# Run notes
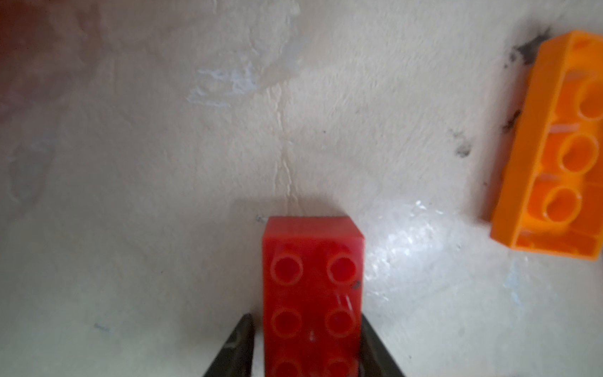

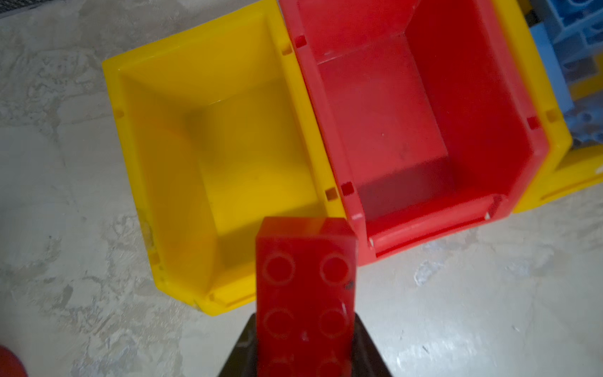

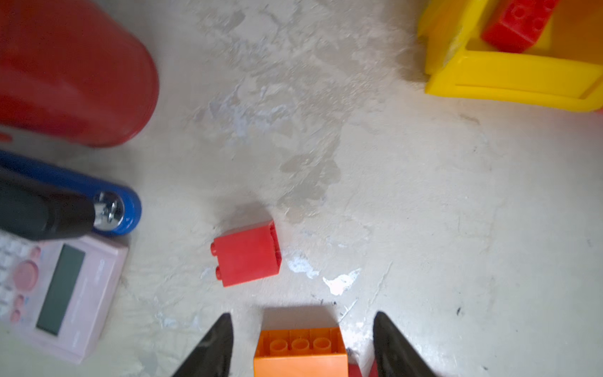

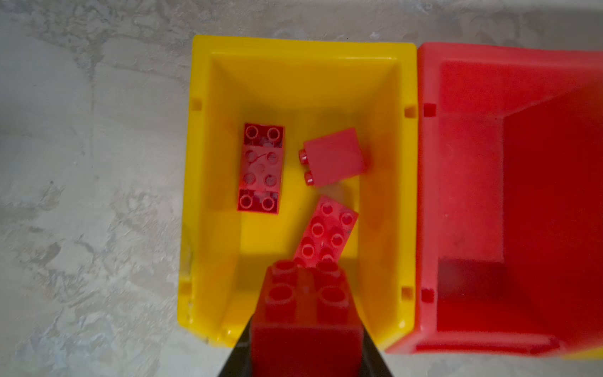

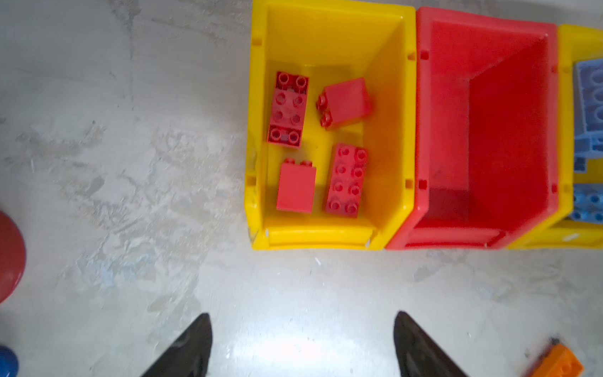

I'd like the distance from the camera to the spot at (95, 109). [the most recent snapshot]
22.3 cm
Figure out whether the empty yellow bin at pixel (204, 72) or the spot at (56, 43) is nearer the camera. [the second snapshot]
the empty yellow bin at pixel (204, 72)
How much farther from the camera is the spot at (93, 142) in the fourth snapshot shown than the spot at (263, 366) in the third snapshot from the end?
4.1 cm
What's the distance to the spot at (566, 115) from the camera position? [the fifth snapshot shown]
18.4 cm
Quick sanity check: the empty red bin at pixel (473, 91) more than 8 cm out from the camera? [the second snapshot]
yes
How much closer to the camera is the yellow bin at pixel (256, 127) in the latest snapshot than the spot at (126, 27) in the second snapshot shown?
7.5 cm
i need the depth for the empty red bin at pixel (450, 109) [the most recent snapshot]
25.5 cm
